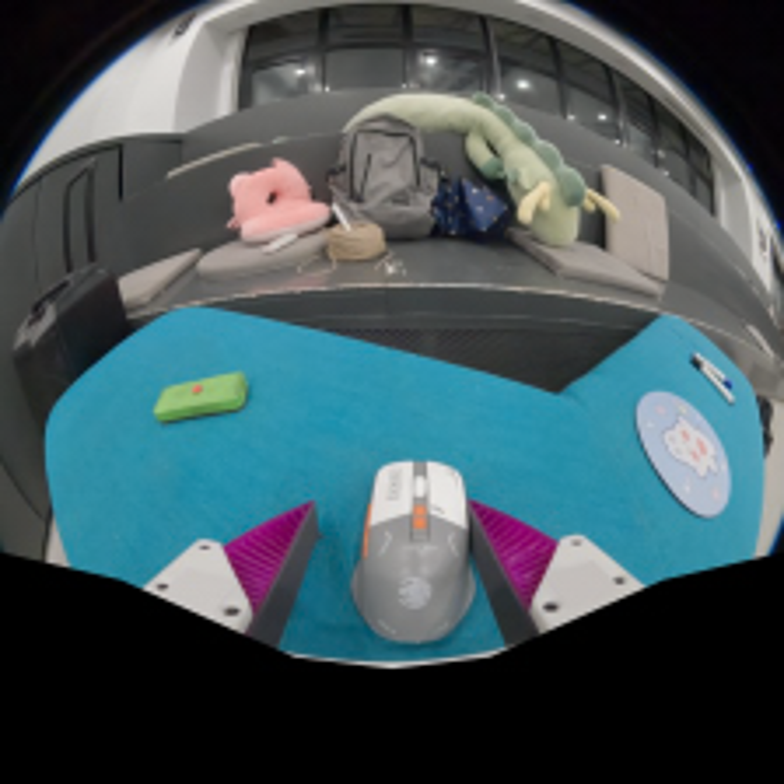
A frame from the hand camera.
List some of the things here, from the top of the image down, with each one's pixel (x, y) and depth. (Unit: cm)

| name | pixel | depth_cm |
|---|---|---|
| gray backpack | [383, 176] | 73.8 |
| pink plush toy | [274, 201] | 82.2 |
| dark blue bag | [463, 208] | 81.0 |
| gray cushion | [579, 260] | 70.2 |
| gray cushion | [232, 260] | 65.5 |
| gray cushion | [141, 285] | 62.4 |
| green case | [225, 393] | 27.1 |

